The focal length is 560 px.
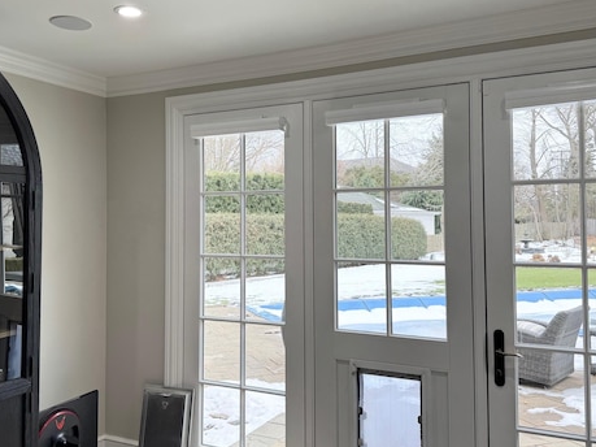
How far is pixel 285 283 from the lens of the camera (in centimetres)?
300

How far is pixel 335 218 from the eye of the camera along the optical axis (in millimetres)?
2869

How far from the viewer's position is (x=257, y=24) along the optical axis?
8.22ft

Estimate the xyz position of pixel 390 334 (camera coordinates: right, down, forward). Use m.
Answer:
(0.45, 0.54, 2.76)

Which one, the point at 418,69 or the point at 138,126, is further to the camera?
the point at 138,126

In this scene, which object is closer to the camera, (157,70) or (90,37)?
(90,37)

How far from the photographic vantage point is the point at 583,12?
2324 millimetres

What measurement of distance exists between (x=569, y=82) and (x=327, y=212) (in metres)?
1.23

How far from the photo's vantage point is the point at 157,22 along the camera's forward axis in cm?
246

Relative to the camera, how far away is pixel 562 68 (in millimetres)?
2399

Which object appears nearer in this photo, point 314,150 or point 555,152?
point 555,152

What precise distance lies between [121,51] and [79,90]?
0.58 meters

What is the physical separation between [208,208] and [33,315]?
114 centimetres

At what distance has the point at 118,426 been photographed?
11.3 feet

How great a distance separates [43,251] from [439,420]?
2.24 meters

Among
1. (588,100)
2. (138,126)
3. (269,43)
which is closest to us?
(588,100)

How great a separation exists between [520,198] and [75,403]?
2515 mm

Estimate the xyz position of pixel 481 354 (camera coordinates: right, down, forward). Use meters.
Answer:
(0.82, 0.58, 2.57)

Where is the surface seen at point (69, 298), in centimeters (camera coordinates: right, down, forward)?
(-134, 44, 323)

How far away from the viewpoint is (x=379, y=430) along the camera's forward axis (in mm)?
2788

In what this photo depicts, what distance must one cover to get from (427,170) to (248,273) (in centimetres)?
113

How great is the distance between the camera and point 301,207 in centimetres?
294

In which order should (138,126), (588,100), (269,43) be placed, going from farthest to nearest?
(138,126), (269,43), (588,100)
